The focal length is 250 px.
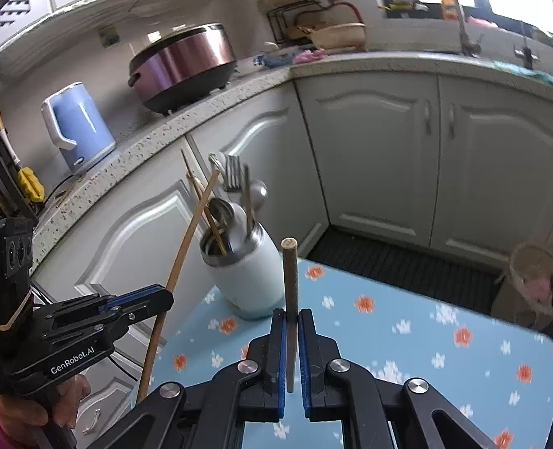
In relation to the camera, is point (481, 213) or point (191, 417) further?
point (481, 213)

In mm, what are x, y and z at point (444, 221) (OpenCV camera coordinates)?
(589, -28, 744)

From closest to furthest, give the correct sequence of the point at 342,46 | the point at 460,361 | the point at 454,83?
1. the point at 460,361
2. the point at 454,83
3. the point at 342,46

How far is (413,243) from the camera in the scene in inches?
35.44

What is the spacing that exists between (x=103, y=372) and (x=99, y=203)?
0.386 m

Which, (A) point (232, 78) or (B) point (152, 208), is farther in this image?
(A) point (232, 78)

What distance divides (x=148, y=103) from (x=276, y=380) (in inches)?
31.45

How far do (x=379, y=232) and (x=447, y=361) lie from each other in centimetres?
80.7

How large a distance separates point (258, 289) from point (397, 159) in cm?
65.1

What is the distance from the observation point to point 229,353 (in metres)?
0.322

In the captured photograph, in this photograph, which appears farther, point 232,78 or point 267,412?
point 232,78

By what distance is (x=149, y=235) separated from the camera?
48.7cm

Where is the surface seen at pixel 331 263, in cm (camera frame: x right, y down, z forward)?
(22.9, 16.0, 102.7)

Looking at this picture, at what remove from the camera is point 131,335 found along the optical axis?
466mm

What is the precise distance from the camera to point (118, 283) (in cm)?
44.0

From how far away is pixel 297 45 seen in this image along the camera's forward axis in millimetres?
959

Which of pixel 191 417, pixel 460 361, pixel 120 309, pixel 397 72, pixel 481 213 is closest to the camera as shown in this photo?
pixel 191 417

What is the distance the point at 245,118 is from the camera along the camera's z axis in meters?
0.636

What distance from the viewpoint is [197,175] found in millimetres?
560

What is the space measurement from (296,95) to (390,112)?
1.042 feet

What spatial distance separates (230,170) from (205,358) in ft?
1.503

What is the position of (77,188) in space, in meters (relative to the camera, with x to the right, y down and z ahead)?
(-0.368, -0.080, 0.354)

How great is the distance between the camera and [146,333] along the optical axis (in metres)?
0.504
